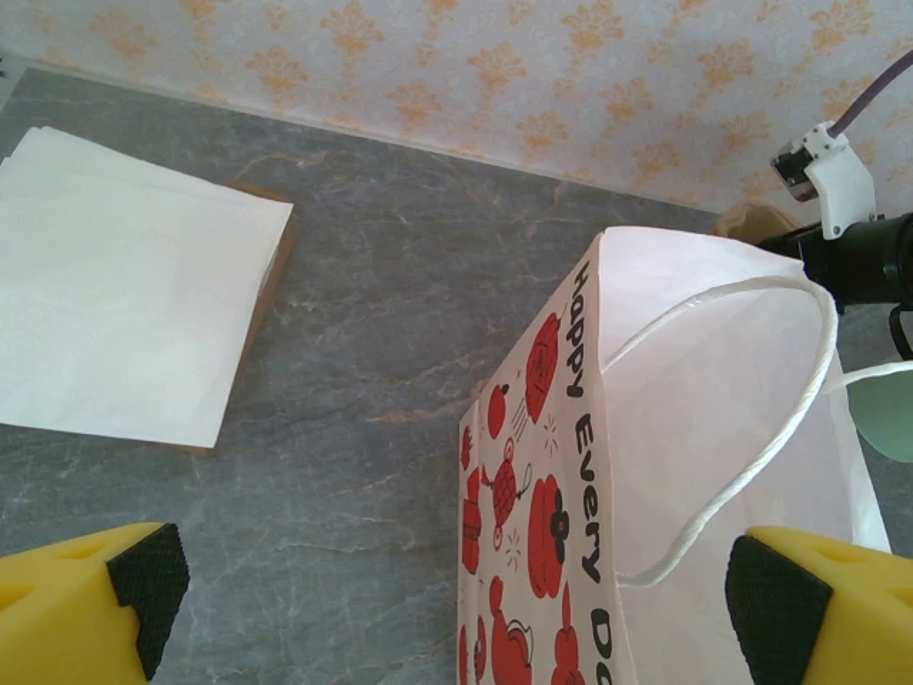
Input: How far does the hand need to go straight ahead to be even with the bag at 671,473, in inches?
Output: 8.6 inches in the pointing direction.
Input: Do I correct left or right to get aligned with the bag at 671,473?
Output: Looks like right.
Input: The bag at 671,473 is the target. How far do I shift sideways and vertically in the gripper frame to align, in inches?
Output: Go 5.4 inches to the right and 6.2 inches down.
